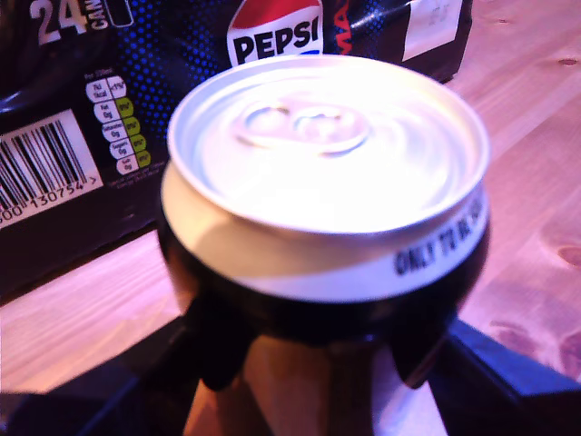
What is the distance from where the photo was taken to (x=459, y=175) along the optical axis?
6.4 centimetres

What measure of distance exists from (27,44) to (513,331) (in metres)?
0.209

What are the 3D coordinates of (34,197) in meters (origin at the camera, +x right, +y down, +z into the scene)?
(-0.100, -0.010, 0.157)

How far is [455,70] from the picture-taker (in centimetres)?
32.8

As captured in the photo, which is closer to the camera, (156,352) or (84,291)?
(156,352)

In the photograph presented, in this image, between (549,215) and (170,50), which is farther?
(549,215)

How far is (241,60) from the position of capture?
190 mm

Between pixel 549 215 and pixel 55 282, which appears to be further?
pixel 549 215

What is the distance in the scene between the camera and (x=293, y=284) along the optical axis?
0.192ft

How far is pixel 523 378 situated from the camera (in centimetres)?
8.2

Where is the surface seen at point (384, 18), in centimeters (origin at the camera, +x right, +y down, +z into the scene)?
(5.1, -11.9, 24.1)

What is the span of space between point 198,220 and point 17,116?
0.118 metres

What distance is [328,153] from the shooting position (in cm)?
6.5

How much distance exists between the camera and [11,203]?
0.499ft

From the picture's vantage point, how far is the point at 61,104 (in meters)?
0.148

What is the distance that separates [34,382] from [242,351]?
0.122 m
